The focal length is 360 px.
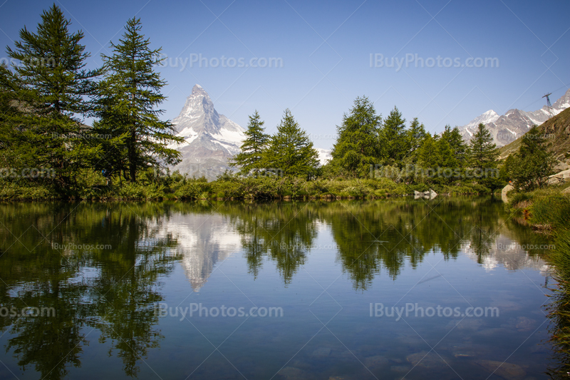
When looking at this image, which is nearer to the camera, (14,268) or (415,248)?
(14,268)

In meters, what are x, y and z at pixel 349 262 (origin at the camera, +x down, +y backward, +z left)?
(1.84, -9.20, -1.65)

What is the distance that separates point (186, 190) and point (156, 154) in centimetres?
490

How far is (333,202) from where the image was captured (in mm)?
35438

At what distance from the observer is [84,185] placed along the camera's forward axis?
32.1 m

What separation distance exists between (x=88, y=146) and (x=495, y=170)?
218 feet

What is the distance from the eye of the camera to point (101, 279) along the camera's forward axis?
7094 millimetres

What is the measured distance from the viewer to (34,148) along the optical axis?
2742 cm

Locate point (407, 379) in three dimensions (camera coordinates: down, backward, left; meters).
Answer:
(2.01, -3.81, -1.30)

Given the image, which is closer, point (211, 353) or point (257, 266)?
point (211, 353)

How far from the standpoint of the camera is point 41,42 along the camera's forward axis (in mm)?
28391

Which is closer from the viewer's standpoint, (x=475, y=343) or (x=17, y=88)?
(x=475, y=343)

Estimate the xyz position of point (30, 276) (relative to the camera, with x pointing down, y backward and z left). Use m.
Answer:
(1.71, -7.06, 5.00)

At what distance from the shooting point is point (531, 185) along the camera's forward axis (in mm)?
23969

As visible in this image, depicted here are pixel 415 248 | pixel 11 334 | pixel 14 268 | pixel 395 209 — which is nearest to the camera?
pixel 11 334

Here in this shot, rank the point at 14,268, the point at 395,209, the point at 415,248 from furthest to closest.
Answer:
the point at 395,209 > the point at 415,248 > the point at 14,268

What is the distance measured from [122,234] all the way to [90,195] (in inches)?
874

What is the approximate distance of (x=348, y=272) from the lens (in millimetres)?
8141

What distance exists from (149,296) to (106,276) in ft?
5.45

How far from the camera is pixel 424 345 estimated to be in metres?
4.63

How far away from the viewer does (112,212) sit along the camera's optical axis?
840 inches

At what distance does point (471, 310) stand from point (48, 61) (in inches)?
1349

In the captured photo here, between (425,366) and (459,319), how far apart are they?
1.85 m
